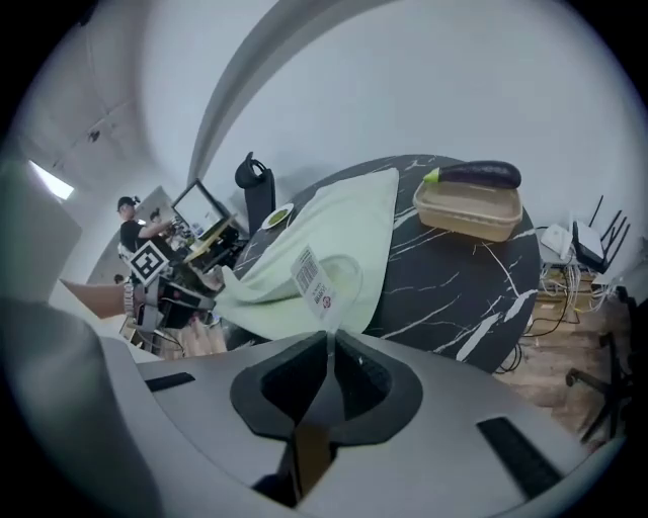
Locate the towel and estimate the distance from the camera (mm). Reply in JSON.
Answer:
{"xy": [334, 238], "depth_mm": 322}

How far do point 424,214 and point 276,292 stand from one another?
0.271 m

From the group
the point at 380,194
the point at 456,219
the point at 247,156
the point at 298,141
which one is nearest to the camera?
the point at 456,219

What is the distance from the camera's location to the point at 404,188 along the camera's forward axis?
0.337 meters

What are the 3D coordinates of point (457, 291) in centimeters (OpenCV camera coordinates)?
(15.0, 4.0, 14.8)

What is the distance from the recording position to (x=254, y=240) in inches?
22.01

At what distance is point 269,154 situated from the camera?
907 mm

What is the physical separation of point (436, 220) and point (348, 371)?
0.238 metres

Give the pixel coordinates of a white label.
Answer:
(312, 282)

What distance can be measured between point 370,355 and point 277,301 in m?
0.204

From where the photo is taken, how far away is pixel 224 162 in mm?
1178

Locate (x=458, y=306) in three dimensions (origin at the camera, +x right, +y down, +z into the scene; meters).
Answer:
(0.144, 0.054, 0.138)

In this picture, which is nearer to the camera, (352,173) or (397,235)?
(397,235)

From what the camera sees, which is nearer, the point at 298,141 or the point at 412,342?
the point at 412,342

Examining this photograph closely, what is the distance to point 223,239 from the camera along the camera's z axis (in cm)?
216.0

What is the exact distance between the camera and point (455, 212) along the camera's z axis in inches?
6.68

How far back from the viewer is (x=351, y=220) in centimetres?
33.7

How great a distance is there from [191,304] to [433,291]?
0.404 meters

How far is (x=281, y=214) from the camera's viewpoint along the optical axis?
1.858 feet
